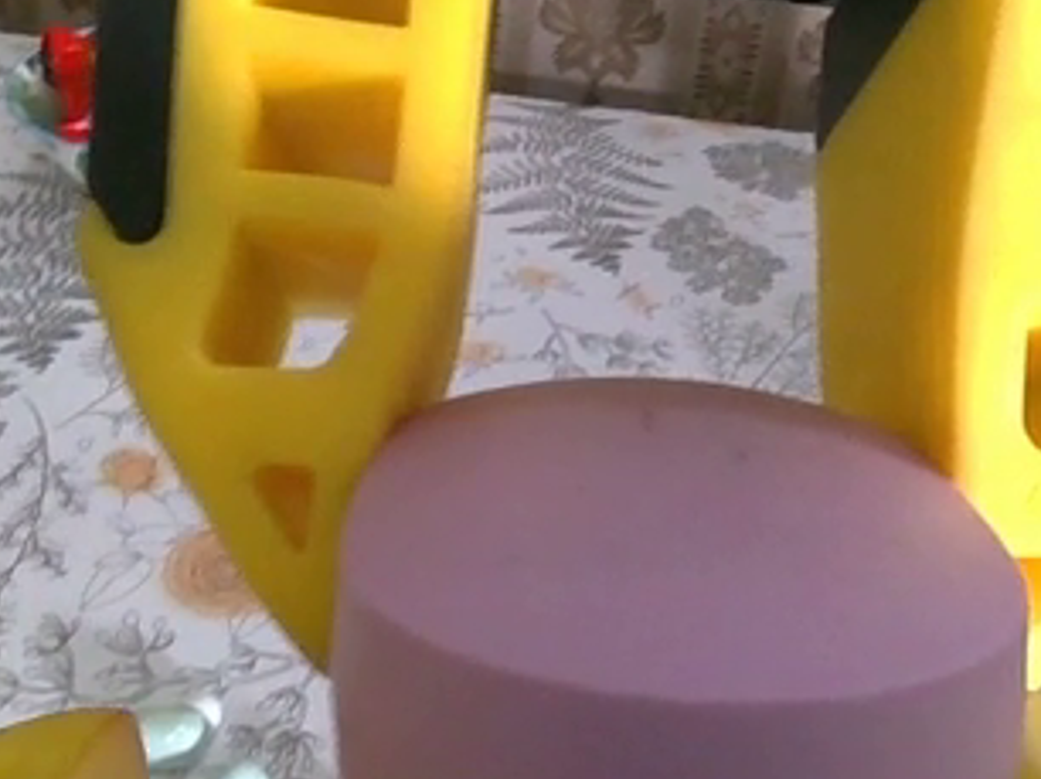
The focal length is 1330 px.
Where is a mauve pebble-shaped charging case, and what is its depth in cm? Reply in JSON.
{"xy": [682, 644], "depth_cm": 6.5}
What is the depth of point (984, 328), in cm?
8.9
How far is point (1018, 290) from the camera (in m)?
0.089
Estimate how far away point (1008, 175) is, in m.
0.089
